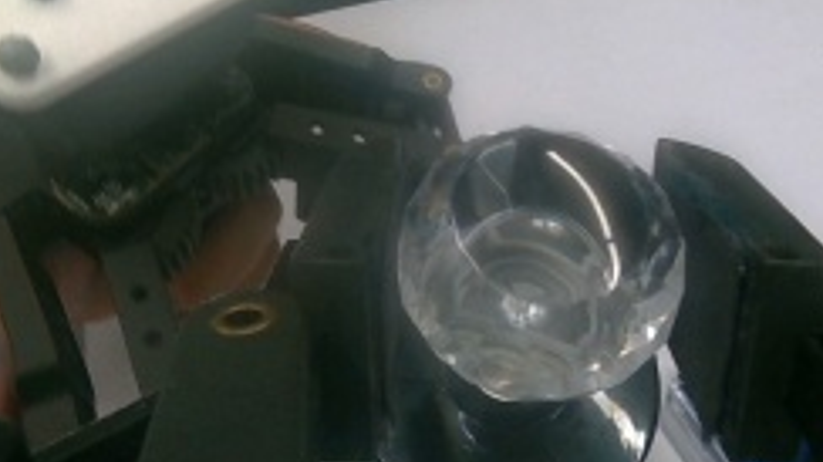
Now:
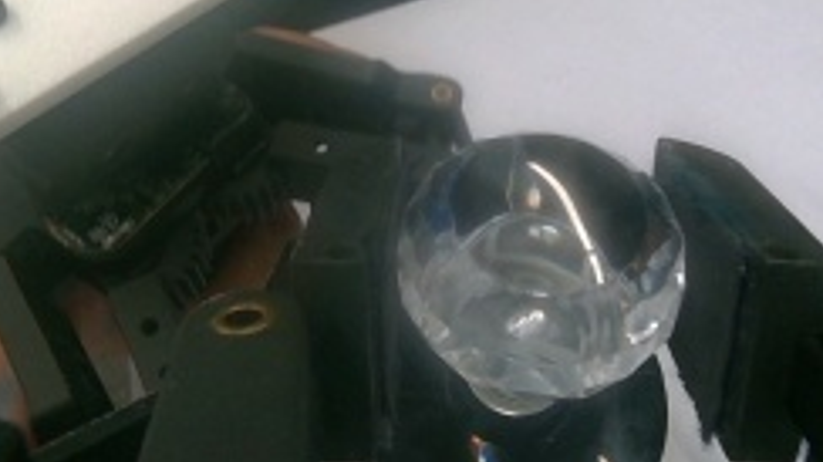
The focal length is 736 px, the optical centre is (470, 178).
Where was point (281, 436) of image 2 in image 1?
on the gripper
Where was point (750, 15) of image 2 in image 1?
[716, 50]
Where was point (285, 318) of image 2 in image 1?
on the gripper
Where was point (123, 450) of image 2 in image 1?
on the gripper
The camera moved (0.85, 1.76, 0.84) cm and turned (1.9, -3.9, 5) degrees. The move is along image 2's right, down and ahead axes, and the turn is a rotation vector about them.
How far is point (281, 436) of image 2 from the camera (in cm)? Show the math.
In image 1: it moves with the camera, so can't triangulate
Depth ≈ 5.6 cm
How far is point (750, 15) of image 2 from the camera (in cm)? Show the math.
In image 1: (716, 50)
Lens distortion: small
Without the rotation = (716, 50) rotated by (-1.9, 3.9, -5) degrees = (760, 49)
Shift in y = 49 - 15 = 34 px
Pixels from centre = 49 - 178 = -129 px
Depth = (focal length * move down - pixels from centre * move ahead) / shift = (736 * 1.76 - (-129) * 0.84) / 34 = (1295.36 - (-108.36)) / 34 = 1403.72 / 34 = 41.3 cm
